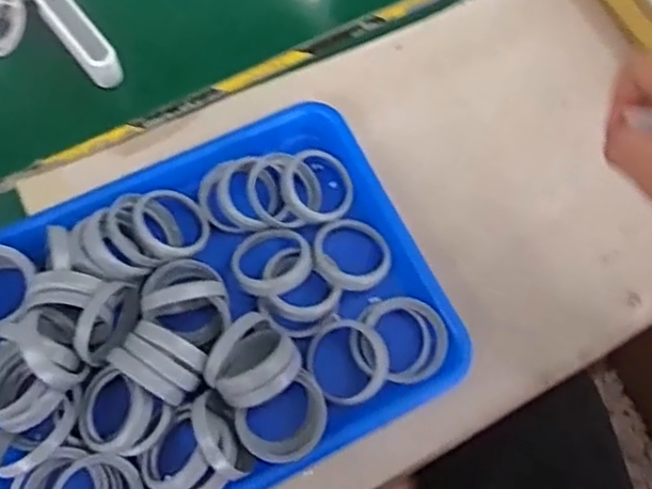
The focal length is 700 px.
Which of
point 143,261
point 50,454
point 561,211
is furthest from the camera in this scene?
point 561,211

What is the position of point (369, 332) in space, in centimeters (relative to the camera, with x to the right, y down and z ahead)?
(3.2, 6.3, 51.6)

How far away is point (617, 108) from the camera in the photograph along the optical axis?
39.8 cm

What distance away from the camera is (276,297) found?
52.3 cm

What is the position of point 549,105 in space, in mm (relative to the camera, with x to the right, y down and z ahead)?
(197, -124, 608)

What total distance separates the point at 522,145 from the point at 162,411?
0.37 metres

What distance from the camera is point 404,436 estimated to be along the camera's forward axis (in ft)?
1.77

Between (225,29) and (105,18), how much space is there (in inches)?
4.88

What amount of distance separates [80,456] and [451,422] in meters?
0.27

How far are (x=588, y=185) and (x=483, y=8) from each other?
0.20 metres

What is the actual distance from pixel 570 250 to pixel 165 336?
327 millimetres

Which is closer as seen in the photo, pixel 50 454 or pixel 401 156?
pixel 50 454

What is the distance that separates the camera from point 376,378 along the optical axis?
1.641 ft

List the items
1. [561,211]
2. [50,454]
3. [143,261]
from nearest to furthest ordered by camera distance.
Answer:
1. [50,454]
2. [143,261]
3. [561,211]

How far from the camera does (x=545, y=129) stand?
1.989 ft

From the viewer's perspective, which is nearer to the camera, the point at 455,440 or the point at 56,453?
the point at 56,453

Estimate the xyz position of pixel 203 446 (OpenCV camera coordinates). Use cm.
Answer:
(-7.9, 12.9, 46.2)

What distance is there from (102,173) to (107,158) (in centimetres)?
1.3

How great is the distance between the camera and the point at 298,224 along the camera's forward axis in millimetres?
549

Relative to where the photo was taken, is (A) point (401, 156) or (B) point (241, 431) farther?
(A) point (401, 156)

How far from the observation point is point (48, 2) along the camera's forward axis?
0.59 m

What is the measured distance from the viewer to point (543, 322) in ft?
1.86

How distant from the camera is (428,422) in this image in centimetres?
54.9
